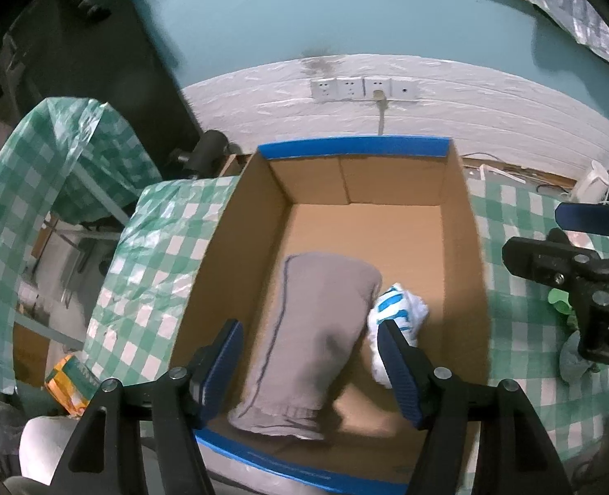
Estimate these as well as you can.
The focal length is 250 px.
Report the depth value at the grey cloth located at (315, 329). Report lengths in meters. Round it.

That's 0.22 m.

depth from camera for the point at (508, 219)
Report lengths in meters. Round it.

Estimated at 0.27 m.

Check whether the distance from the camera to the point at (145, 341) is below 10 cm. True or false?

False

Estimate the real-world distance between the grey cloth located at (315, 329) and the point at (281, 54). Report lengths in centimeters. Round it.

Roughly 78 cm in a straight line.

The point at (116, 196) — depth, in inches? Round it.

It's 18 in away.

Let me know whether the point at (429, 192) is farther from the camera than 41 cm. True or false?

False

